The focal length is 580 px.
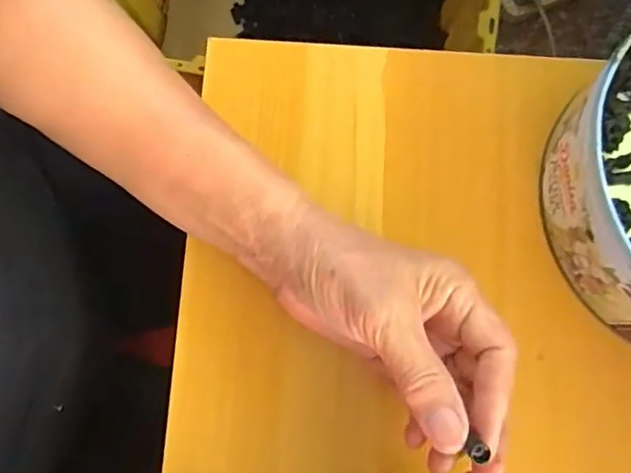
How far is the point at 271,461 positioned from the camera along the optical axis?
13.05 inches

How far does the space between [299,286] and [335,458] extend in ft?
0.362

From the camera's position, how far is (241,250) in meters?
0.302

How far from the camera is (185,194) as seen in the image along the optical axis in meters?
0.304

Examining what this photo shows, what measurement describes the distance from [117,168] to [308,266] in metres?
0.123

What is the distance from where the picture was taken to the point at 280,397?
335 millimetres

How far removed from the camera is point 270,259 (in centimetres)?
29.1

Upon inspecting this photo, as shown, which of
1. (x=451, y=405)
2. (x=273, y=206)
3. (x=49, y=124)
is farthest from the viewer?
(x=49, y=124)

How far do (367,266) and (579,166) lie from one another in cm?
12.0

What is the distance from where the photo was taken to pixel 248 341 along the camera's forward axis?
1.104 ft

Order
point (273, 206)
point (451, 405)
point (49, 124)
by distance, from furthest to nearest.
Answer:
point (49, 124) > point (273, 206) > point (451, 405)

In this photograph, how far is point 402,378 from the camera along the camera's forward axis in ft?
0.834

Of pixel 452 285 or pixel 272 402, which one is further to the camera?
pixel 272 402

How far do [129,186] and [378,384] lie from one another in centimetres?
17.8

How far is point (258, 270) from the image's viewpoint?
1.011 feet

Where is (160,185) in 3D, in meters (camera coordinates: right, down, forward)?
(-0.082, -0.027, 0.309)

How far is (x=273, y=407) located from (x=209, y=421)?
0.037 metres

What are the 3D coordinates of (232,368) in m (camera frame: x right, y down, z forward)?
(-0.047, 0.075, 0.338)

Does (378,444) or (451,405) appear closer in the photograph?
(451,405)

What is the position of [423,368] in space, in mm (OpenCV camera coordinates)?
(48, 57, 253)

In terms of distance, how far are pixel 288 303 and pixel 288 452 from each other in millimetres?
92

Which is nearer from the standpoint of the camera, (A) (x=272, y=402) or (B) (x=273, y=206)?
(B) (x=273, y=206)

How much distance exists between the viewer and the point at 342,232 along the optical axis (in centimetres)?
28.3
